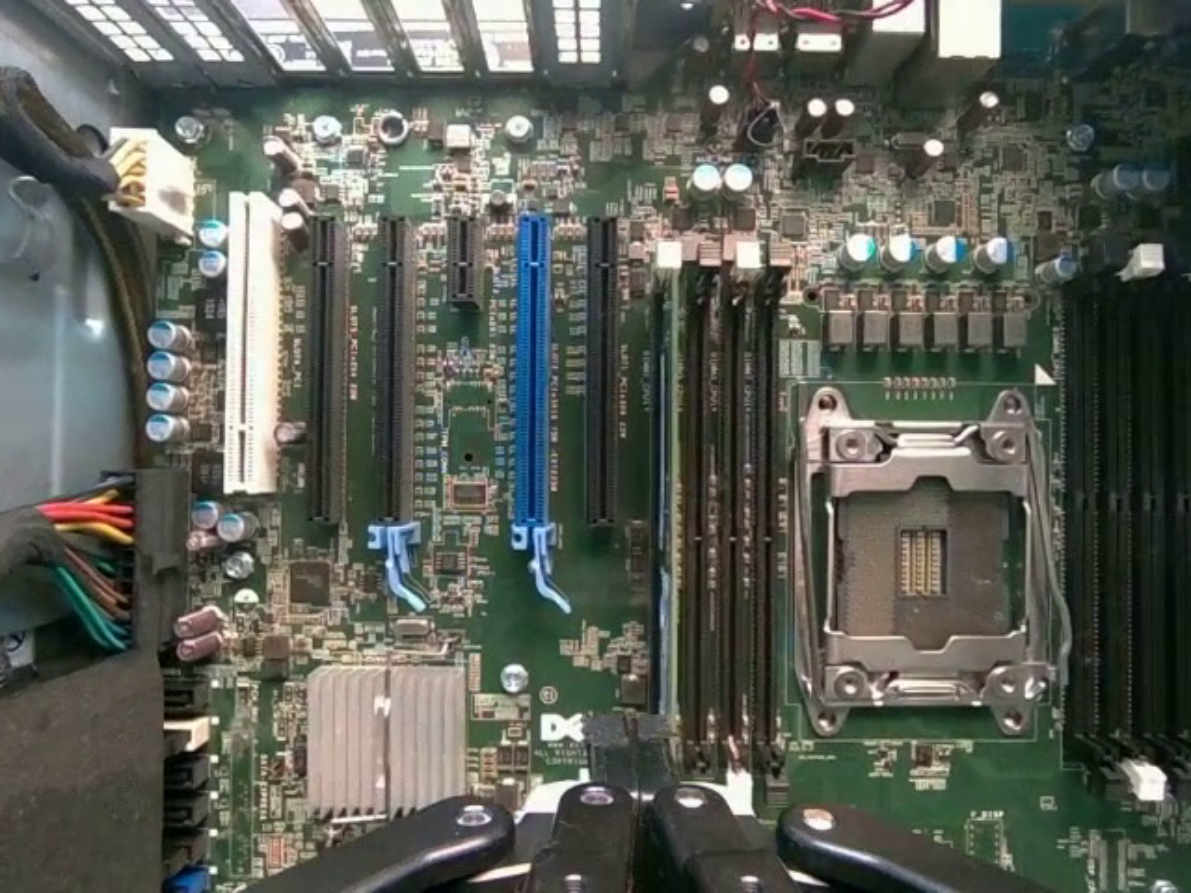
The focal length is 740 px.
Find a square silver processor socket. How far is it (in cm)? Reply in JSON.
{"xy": [922, 560], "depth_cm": 22.0}
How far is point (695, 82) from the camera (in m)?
0.223
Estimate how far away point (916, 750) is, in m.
0.219
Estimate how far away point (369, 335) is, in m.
0.222
